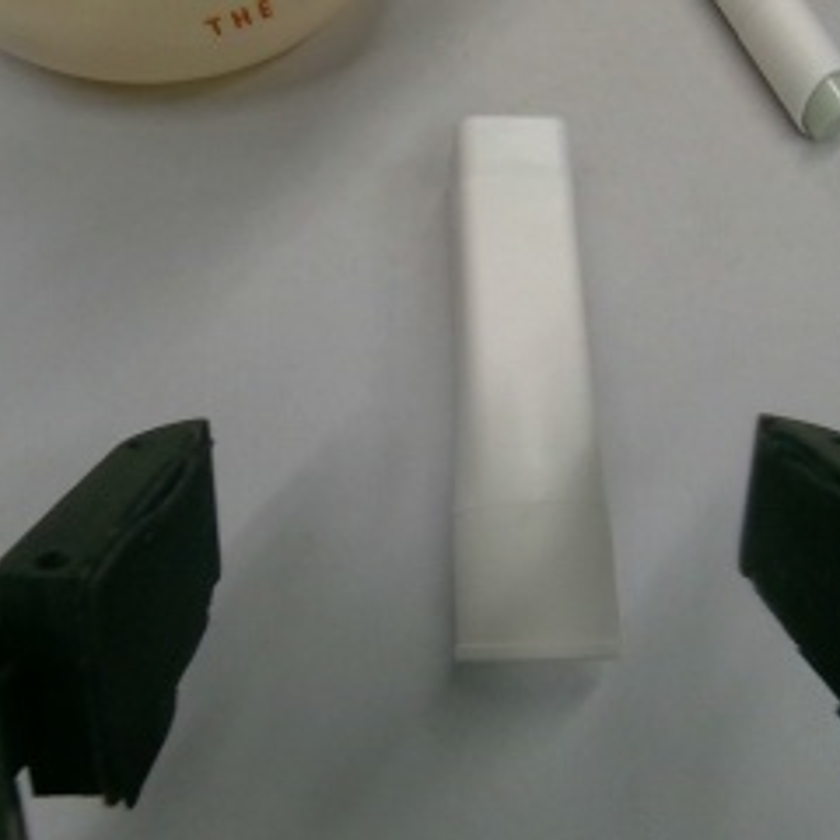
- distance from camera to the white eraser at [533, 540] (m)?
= 0.107
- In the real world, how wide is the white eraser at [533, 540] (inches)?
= 0.8
